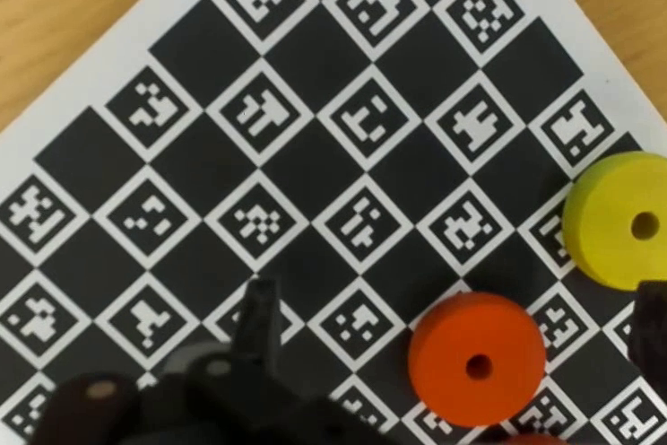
Prompt: Pushing the yellow block at (634, 218) in a straight line until it touches the orange block at (476, 360): which way does the yellow block at (634, 218) travel in the camera's view, left or right?
Response: left

Prompt: Suppose a haze effect is added that grows stronger toward the bottom of the picture; which of the yellow block at (634, 218) or the orange block at (476, 360) looks hazier?
Response: the orange block

